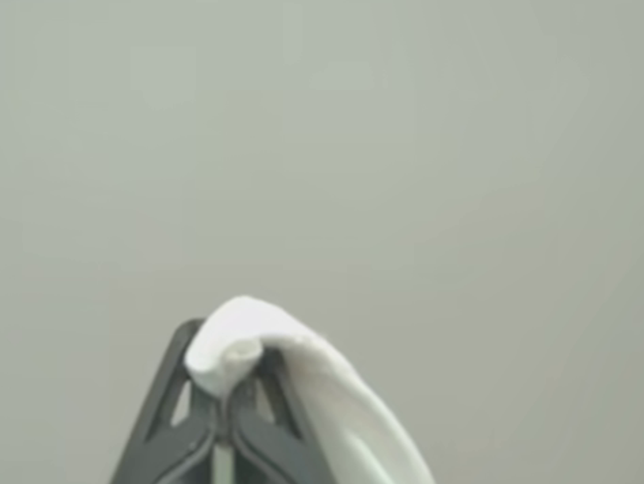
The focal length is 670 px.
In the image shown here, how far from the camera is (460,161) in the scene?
23.59 inches

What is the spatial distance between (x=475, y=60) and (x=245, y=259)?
0.25 m

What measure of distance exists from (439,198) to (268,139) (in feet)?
0.52

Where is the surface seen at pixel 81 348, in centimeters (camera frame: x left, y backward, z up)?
(19.2, -50.6, -8.4)

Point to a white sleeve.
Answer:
(229, 340)

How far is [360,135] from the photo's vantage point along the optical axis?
56.3cm

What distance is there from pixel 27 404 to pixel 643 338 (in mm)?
579

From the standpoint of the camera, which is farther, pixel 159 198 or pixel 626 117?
pixel 626 117

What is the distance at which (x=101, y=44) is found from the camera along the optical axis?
1.575ft

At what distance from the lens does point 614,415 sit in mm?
701

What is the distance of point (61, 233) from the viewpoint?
0.49 meters

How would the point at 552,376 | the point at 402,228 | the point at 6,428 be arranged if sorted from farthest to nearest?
the point at 552,376, the point at 402,228, the point at 6,428

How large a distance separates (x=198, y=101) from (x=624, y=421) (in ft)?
1.72

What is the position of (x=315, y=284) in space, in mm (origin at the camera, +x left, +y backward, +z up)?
(6, -569, -35)

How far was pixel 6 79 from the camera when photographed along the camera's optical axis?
460 mm

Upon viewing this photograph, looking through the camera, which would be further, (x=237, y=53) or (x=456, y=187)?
(x=456, y=187)

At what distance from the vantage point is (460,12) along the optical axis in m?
0.58

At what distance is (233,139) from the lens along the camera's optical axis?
52.6 cm
